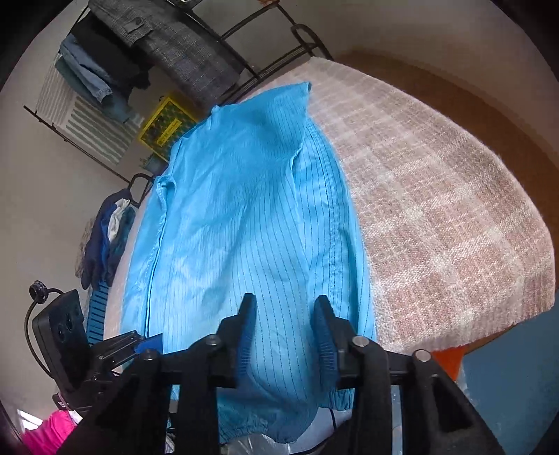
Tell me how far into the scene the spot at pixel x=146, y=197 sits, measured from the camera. 27.3 in
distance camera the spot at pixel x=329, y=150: 7.2 in
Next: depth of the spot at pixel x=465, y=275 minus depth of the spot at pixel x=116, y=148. -33.6 in
